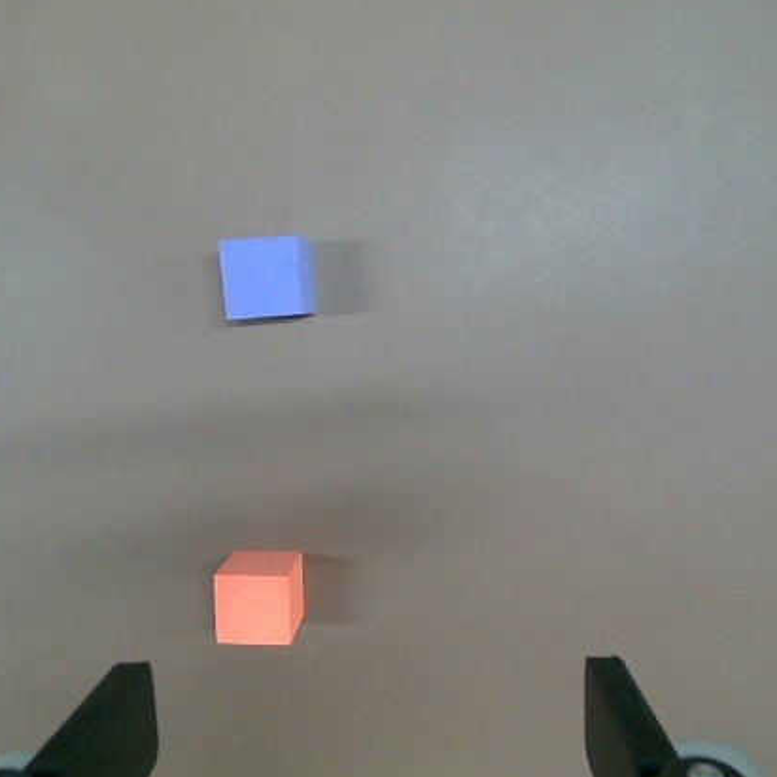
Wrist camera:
The sideways correction needed to align the end effector with the blue block is 10.1 cm left.
The photo places the blue block at a depth of 55.1 cm.
